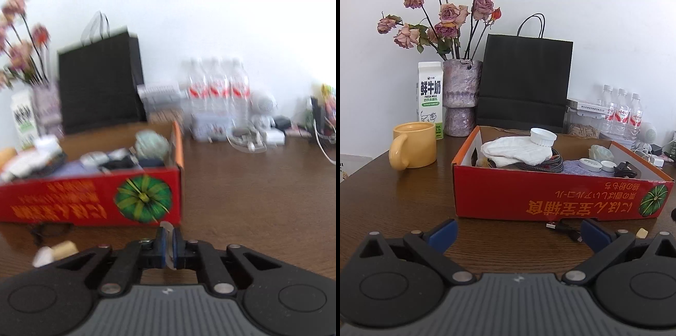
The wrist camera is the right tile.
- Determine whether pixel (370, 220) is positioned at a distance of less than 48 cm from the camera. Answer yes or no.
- Yes.
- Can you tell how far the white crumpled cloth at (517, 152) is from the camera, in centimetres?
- Close to 25.3 cm.
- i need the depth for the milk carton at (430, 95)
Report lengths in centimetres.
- It's roughly 48.7 cm from the lens.
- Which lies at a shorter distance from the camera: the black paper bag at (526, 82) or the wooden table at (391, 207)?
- Going with the wooden table.
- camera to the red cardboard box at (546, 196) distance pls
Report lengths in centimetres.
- 21.8 cm from the camera.
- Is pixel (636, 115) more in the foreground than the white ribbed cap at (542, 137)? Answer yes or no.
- No.
